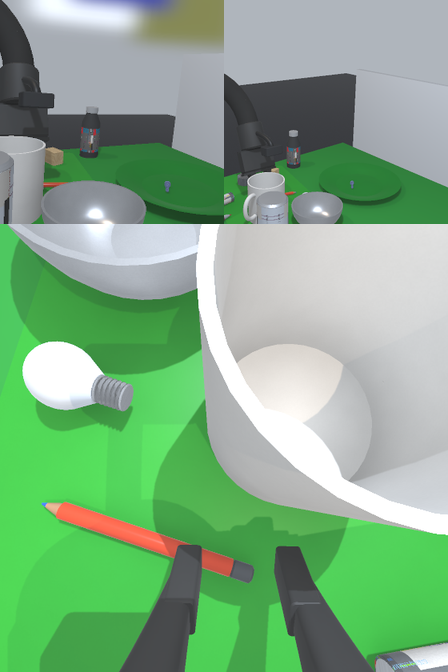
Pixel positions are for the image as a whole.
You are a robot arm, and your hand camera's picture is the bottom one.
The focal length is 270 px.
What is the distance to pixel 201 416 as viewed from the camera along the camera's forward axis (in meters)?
0.146

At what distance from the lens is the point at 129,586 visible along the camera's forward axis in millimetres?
131

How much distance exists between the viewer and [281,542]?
137mm

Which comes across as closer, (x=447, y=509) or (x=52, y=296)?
(x=447, y=509)

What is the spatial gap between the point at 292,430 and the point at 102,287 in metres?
0.109

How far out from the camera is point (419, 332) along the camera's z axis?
10.5 cm

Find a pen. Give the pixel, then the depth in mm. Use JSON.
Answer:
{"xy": [147, 539], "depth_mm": 127}

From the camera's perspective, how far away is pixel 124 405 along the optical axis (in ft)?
0.425

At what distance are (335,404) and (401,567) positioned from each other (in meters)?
0.089

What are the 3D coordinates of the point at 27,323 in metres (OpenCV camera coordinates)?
(-0.108, -0.069, 0.150)

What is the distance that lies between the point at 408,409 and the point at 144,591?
146 mm

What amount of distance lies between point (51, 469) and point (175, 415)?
0.223 ft

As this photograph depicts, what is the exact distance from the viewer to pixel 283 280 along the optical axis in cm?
10.1

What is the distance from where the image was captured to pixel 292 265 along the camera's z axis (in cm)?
9.5

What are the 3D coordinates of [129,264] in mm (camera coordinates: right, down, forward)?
(-35, -67, 100)

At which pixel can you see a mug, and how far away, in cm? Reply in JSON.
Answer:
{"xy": [329, 365], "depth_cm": 15.0}

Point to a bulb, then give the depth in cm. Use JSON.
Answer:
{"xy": [71, 379], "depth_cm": 11.9}

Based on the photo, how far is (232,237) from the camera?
62 mm

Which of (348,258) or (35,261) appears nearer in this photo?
(348,258)

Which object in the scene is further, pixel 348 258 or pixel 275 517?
pixel 275 517
